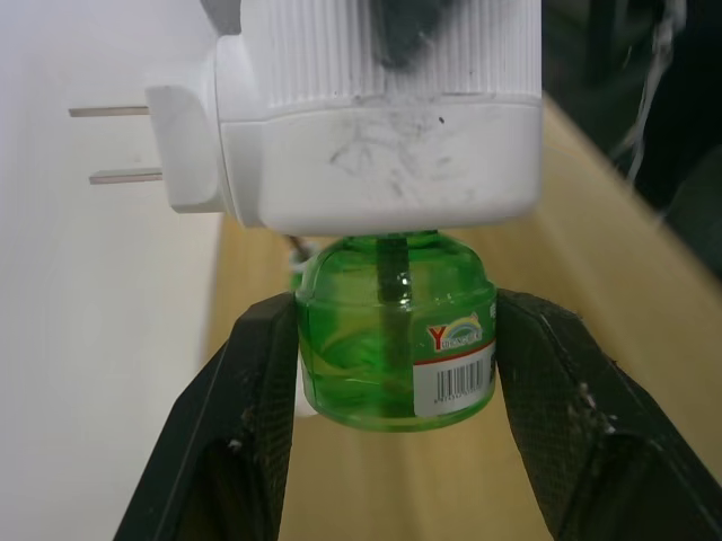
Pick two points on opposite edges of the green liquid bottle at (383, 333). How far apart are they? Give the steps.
Actual size ≈ 4.2 cm
Endpoints: (298, 340), (496, 326)
Apparent size = sqrt((496 - 298)^2 + (340 - 326)^2) = 198 px
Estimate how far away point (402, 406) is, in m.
0.09
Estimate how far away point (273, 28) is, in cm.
6.5
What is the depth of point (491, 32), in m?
0.07
